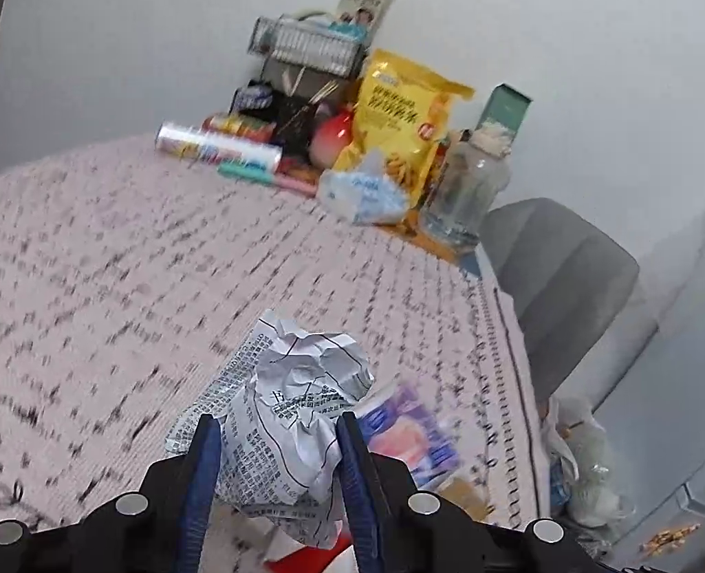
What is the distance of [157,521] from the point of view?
0.063 metres

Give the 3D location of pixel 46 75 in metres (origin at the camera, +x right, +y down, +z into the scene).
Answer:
(-1.053, -0.810, 1.096)

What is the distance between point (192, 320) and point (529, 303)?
2.850 feet

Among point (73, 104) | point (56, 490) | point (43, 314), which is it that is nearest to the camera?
point (56, 490)

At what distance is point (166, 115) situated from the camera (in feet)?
3.680

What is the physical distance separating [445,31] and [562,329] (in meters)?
0.759

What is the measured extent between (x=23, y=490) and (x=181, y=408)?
111 millimetres

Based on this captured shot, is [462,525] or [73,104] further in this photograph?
[73,104]

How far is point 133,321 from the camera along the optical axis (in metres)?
0.277

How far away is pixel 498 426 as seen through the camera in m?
0.356

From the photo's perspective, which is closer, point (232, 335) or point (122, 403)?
point (122, 403)

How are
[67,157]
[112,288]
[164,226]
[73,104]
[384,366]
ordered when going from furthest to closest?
[73,104] → [67,157] → [164,226] → [384,366] → [112,288]

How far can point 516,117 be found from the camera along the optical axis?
0.917 meters

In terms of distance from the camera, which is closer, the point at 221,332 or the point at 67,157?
the point at 221,332

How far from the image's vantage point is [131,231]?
1.243ft

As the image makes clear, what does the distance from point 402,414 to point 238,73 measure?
43.09 inches

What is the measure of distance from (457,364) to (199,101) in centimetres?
106.6

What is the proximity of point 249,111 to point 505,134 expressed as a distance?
0.621 meters

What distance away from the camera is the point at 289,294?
1.296ft

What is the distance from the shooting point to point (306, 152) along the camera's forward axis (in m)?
0.897

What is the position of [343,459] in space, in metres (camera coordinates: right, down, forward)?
(-0.001, 0.045, 0.104)

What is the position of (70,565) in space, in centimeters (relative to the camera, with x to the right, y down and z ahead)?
(-4.7, 4.9, 4.9)

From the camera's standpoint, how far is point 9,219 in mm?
311
